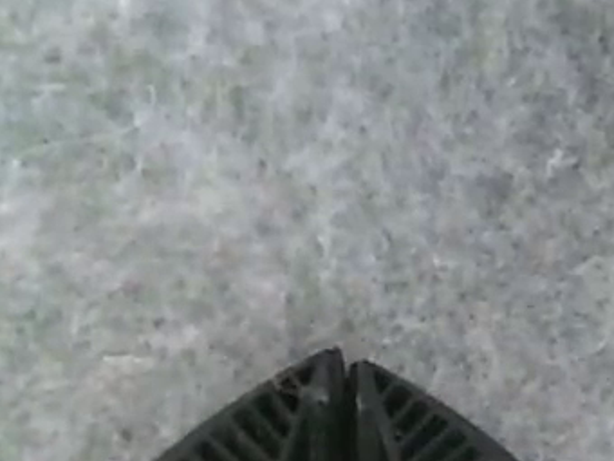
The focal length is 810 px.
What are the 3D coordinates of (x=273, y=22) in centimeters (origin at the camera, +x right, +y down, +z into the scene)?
(-0.5, -2.9, 11.7)

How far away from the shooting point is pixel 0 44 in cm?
11.4

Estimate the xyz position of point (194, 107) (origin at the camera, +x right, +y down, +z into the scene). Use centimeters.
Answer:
(-1.5, -1.7, 11.6)

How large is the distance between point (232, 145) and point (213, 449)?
0.04m

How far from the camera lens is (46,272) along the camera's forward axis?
11.4 centimetres

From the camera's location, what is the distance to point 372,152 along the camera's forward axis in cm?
11.9

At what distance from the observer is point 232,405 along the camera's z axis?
0.11m

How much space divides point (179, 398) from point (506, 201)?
0.06 meters

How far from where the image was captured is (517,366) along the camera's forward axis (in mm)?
123

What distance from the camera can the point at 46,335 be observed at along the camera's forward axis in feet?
0.38

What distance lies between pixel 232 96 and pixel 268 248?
0.02m

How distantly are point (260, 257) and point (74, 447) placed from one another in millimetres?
36

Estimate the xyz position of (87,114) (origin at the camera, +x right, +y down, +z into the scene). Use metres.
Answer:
(-0.029, -0.015, 0.115)

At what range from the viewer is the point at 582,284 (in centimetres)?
12.4

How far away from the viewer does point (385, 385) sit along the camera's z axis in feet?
0.38

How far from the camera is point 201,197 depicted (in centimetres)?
11.7

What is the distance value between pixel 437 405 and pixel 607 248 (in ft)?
0.13

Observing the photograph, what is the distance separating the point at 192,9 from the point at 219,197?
2.6 centimetres
